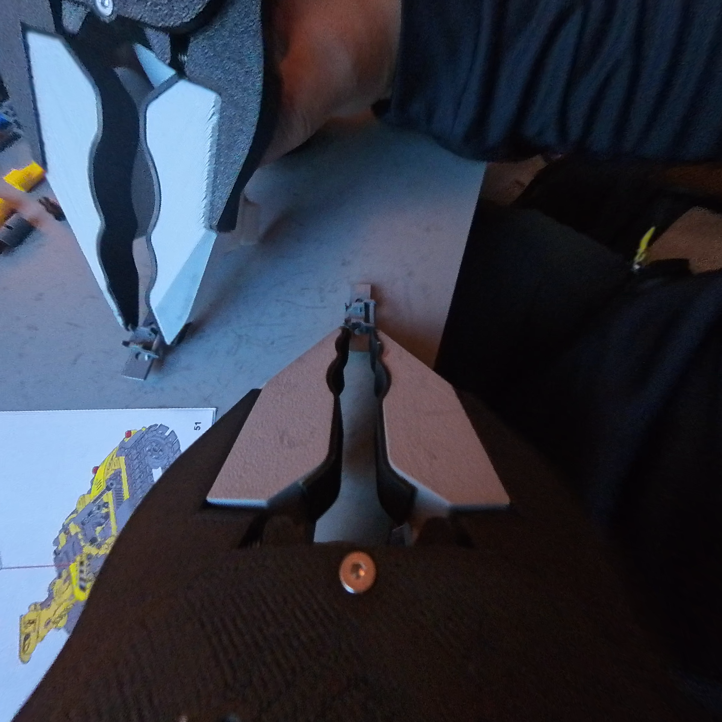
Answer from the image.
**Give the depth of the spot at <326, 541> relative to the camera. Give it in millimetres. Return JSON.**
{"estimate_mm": 132}

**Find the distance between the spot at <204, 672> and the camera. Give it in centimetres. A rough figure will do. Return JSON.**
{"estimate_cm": 4}

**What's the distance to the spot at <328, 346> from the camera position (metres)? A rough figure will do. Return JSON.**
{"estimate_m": 0.12}

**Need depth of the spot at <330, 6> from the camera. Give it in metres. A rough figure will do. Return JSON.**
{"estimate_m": 0.12}

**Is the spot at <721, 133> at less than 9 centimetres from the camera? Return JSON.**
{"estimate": false}

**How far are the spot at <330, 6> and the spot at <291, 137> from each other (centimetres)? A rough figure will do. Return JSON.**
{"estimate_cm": 5}

